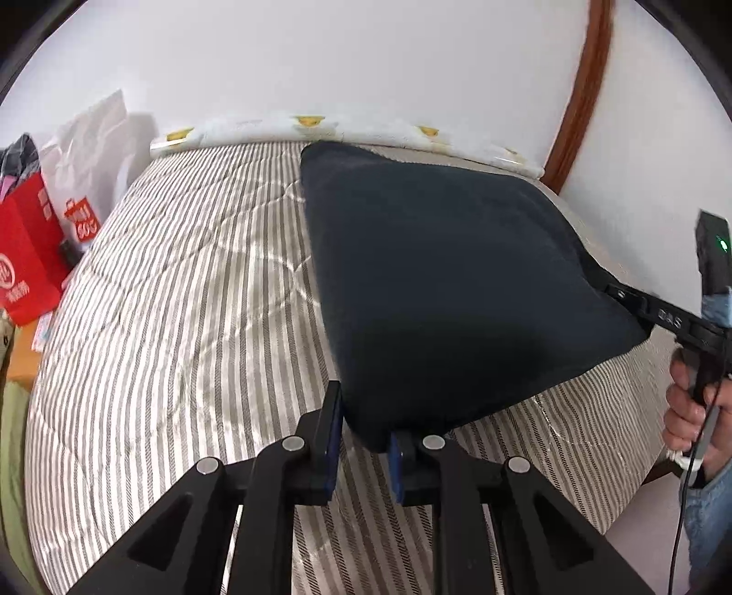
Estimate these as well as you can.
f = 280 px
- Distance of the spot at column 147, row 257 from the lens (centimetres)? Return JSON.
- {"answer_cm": 21.0}
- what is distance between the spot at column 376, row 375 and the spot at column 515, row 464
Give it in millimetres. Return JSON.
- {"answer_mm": 61}
